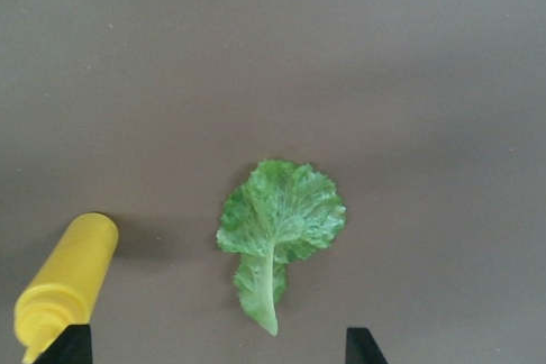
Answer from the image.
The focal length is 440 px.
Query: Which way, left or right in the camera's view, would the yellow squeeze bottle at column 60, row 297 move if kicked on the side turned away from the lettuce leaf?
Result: right
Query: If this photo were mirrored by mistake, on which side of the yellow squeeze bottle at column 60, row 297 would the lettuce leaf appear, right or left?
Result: left
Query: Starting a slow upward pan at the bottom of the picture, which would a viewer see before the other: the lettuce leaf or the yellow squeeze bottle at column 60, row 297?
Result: the yellow squeeze bottle
